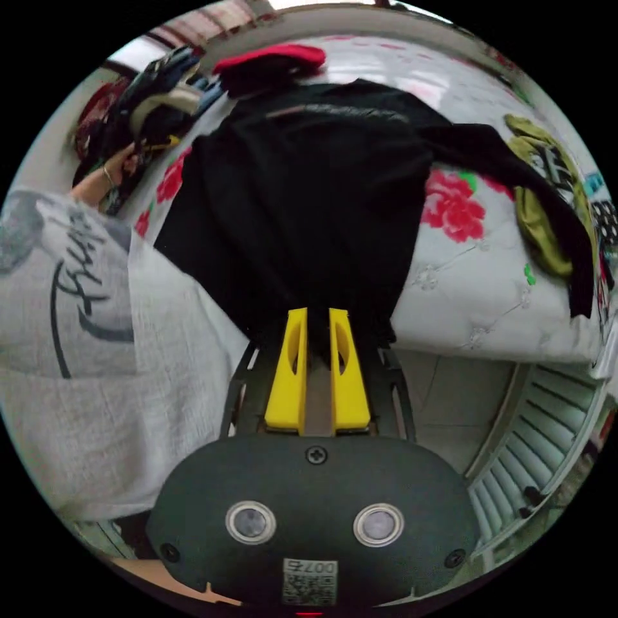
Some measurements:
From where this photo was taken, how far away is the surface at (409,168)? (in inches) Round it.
Approximately 8 in.
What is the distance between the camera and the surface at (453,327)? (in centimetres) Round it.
Estimated at 22 cm.
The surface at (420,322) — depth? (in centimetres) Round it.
I'd estimate 23 cm.
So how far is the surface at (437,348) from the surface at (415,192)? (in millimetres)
Straight line: 252 mm.
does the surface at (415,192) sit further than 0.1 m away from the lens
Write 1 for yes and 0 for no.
1
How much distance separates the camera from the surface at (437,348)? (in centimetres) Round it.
Somewhere near 24 cm.
